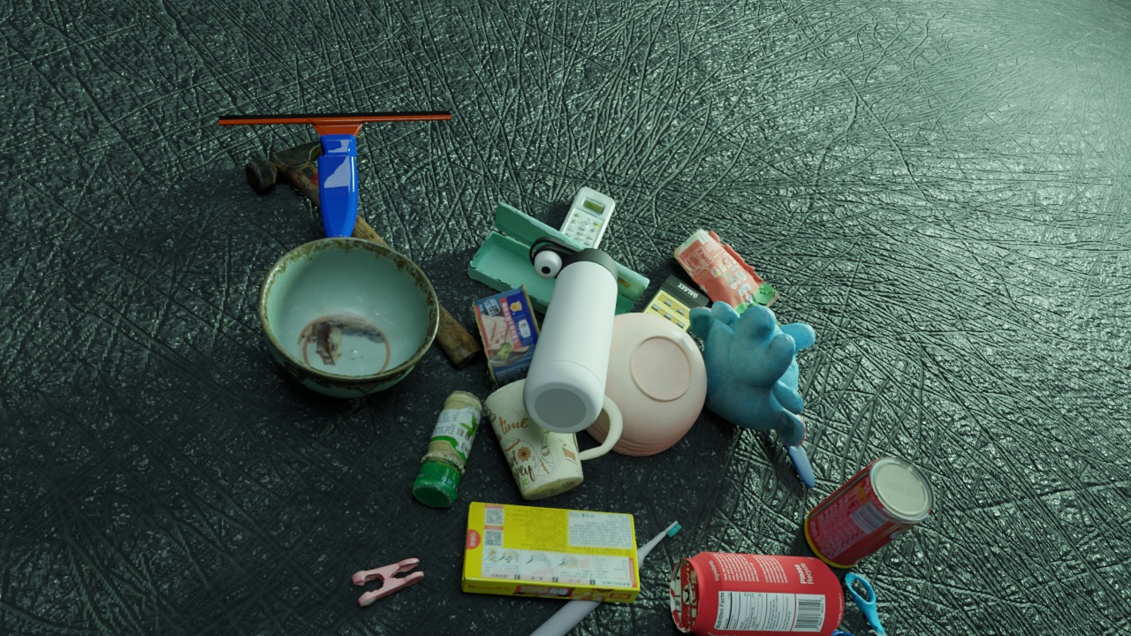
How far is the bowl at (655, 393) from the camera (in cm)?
81.8
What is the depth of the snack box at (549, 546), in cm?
71.3
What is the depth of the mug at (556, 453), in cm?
76.6
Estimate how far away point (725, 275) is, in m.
0.972
